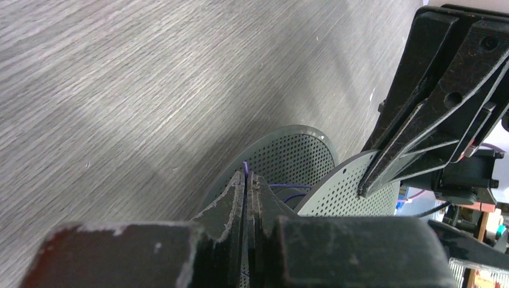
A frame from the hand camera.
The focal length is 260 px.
**Question:** How far ahead along the tool axis is the grey spool at column 292, row 157 from the TCP? Measure in cm. No need to be exact.
**Answer:** Roughly 6cm.

**Question:** Which direction, left or right, aligns the end effector with the grey spool at column 292, row 157?
**Answer:** Right.

